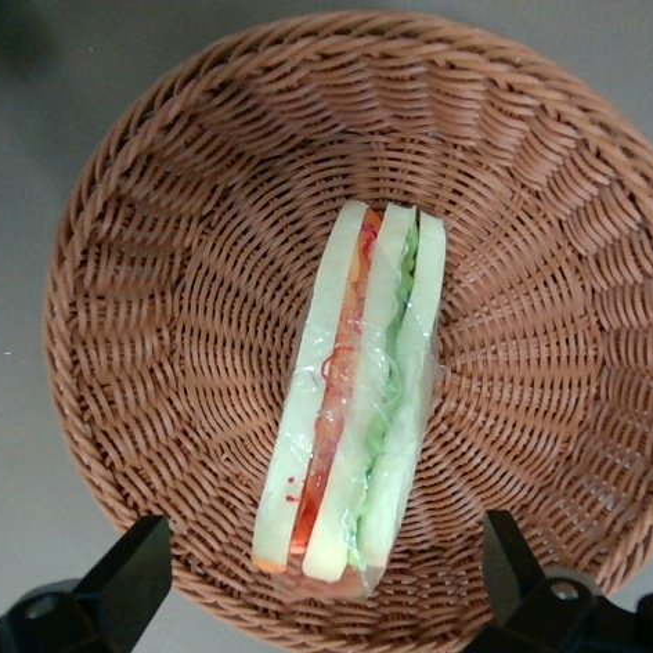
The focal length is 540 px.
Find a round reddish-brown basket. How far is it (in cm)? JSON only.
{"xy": [581, 345], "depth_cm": 25.7}
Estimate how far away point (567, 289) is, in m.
0.252
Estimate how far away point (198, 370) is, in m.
0.284
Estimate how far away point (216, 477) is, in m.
0.297
